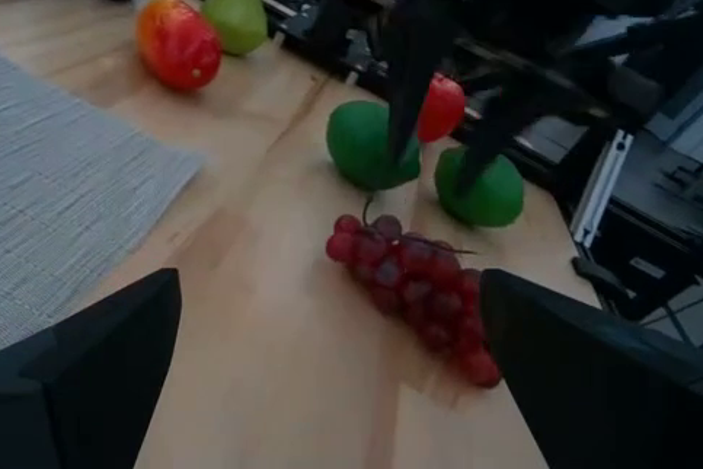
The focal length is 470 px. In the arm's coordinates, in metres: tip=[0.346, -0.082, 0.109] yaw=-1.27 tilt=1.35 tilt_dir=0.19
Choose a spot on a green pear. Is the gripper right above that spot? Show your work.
Green pear: at (233, 8)
Going straight down, the gripper lands: below the picture
Gap right in the picture ≈ -0.057 m
Gap up in the picture ≈ 0.440 m
Picture right, in the arm's axes = (cos(yaw), sin(yaw)) = (cos(-1.27), sin(-1.27)) = (0.296, -0.955)
Picture up, in the arm's axes = (-sin(yaw), cos(yaw)) = (0.955, 0.296)
Move = gap right × picture right + gap up × picture up = -0.057 × (0.296, -0.955) + 0.440 × (0.955, 0.296) = (0.403, 0.185) m
New position = tip + move = (0.346, -0.082) + (0.403, 0.185) = (0.749, 0.103) m
Length of the move = √(0.403² + 0.185²) = 0.443 m
Lined up (within 0.02 m)? 0.443 ≥ 0.02, so no
